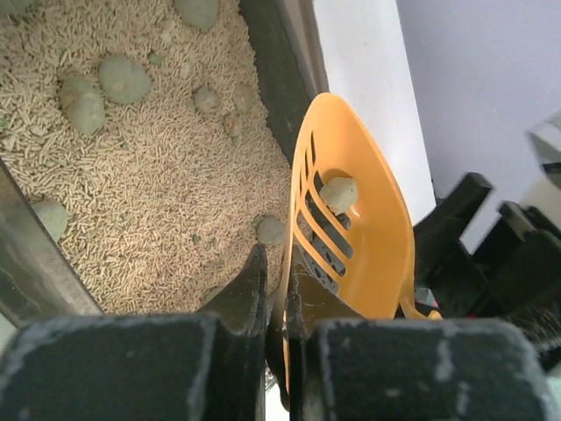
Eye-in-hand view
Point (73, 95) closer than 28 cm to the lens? Yes
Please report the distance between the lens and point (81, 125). Looks like 20.7 cm.
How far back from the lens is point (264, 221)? Somewhere near 32.9 cm.
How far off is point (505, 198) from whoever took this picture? 69.7 cm.
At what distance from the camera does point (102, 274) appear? The depth is 22.6 cm.
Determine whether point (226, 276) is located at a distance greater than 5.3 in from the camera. Yes
